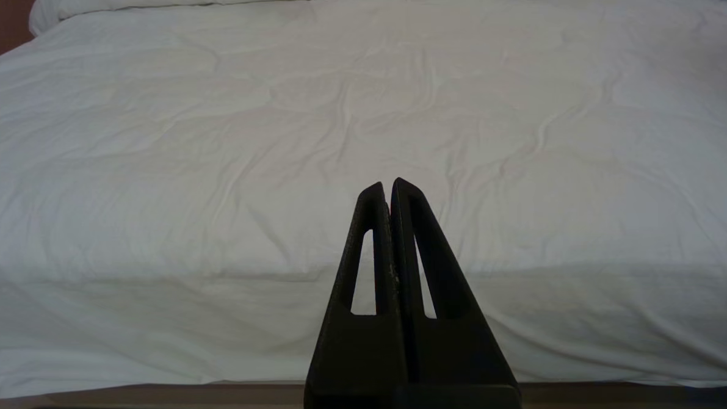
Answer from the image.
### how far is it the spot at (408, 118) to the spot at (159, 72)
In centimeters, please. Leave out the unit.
52.3

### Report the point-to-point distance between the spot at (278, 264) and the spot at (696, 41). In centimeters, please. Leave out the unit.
100.1

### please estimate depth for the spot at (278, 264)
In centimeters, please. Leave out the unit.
45.9

